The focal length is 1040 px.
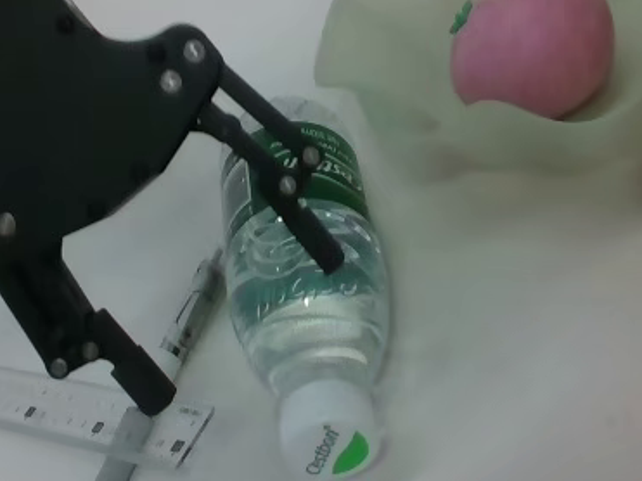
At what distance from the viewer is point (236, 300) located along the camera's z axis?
0.388m

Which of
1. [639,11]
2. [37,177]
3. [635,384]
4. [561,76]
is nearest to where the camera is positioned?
[37,177]

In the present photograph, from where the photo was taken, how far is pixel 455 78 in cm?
45.1

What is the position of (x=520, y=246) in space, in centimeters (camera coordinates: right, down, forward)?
(7.6, 0.2, 40.8)

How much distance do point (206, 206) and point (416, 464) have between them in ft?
0.688

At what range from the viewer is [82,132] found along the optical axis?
10.60 inches

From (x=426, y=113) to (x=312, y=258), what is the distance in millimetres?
108

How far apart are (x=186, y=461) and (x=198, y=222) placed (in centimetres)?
14.8

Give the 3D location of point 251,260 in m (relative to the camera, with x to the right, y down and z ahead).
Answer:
(-0.026, 0.007, 0.386)

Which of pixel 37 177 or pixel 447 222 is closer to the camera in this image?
pixel 37 177

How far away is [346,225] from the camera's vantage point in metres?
0.389

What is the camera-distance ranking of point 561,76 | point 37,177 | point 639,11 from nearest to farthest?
1. point 37,177
2. point 561,76
3. point 639,11

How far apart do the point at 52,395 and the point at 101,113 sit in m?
0.223

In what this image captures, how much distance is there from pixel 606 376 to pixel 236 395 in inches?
5.66

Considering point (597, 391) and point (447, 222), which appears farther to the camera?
point (447, 222)

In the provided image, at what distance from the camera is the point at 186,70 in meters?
0.267

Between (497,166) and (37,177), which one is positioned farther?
(497,166)

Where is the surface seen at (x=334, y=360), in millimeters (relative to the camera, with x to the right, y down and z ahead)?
(5, 40, 348)

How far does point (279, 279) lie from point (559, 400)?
104 mm

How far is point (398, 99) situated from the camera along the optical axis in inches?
17.57

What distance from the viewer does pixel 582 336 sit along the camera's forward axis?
36.4 centimetres

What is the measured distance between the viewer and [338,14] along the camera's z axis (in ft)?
1.577

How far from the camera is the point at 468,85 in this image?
0.442 m
